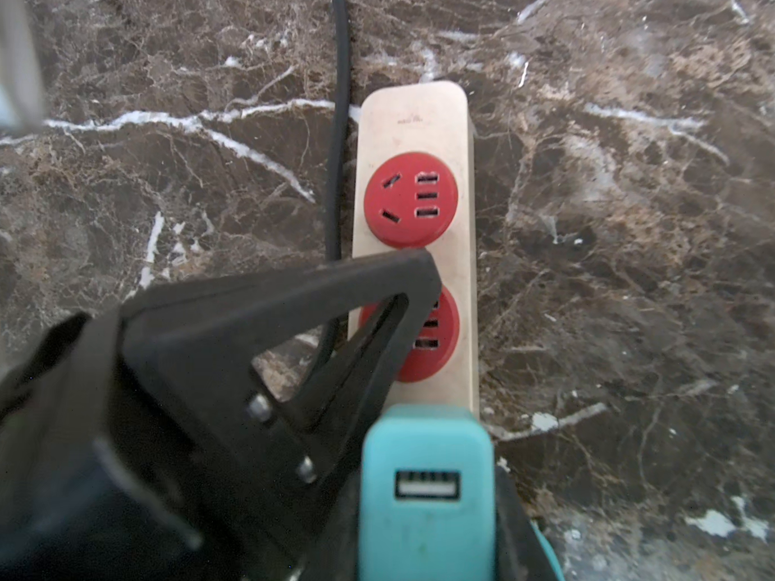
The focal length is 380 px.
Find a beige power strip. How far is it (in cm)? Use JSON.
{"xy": [414, 119], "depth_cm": 15.2}
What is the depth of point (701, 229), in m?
0.151
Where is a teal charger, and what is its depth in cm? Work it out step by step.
Position in the image: (425, 568)
Opposite edges: (360, 509), (495, 509)
Span in the image = 495 - 360 = 135 px
True span ≈ 2.5 cm
Depth = focal length * true span / span in the image = 380 * 2.5 / 135 = 7.0 cm
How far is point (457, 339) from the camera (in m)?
0.132
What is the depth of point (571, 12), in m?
0.180
